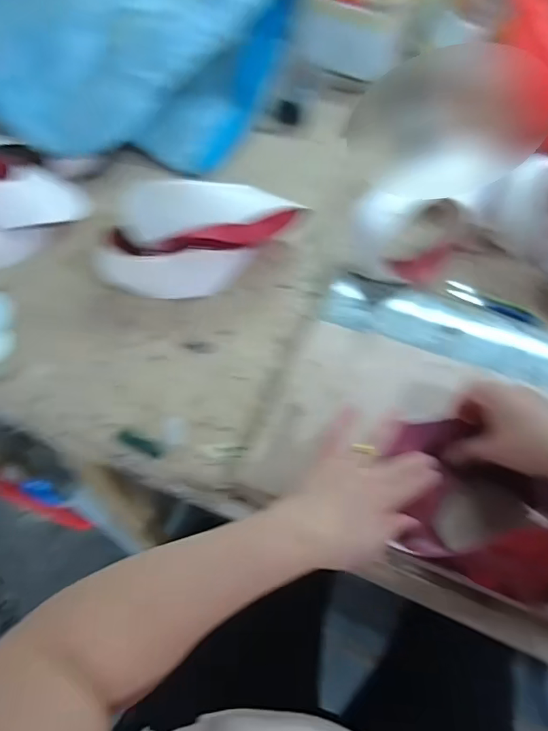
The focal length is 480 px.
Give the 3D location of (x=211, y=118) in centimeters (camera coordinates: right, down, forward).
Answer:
(-9.2, -35.4, 72.0)

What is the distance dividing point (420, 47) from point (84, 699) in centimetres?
93.0

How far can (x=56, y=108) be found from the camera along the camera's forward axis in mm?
684

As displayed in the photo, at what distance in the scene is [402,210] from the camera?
61.3cm

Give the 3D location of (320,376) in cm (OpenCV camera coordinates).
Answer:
(4.8, 1.4, 49.9)

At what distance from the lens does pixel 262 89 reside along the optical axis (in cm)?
78.0

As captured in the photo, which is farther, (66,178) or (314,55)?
(314,55)

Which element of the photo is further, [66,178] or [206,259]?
[66,178]

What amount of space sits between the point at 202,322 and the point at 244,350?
0.066 metres

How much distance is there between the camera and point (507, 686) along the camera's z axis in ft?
1.640

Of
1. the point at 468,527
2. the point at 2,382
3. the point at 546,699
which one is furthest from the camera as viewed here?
the point at 546,699

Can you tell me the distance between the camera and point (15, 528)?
1094mm

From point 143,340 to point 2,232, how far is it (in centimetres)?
23.8

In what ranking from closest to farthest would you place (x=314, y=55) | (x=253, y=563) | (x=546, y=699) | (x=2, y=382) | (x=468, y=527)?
(x=253, y=563)
(x=468, y=527)
(x=2, y=382)
(x=314, y=55)
(x=546, y=699)

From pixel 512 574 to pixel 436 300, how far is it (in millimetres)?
333

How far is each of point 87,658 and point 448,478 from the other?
32.8cm

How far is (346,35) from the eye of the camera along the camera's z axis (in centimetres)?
77.2

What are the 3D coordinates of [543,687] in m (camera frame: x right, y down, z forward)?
(0.509, 0.612, 0.878)

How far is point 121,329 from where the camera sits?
0.558 metres

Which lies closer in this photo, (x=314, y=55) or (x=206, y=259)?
(x=206, y=259)

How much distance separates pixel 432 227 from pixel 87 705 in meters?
0.626

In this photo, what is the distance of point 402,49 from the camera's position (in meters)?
0.797

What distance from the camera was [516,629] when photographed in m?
0.415
